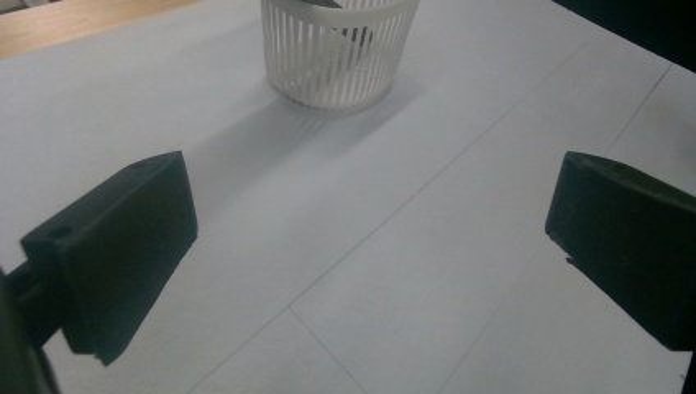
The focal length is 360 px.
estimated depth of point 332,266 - 23 centimetres
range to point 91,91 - 28 centimetres
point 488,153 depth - 31 centimetres
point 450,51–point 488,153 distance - 14 centimetres
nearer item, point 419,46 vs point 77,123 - Point 77,123
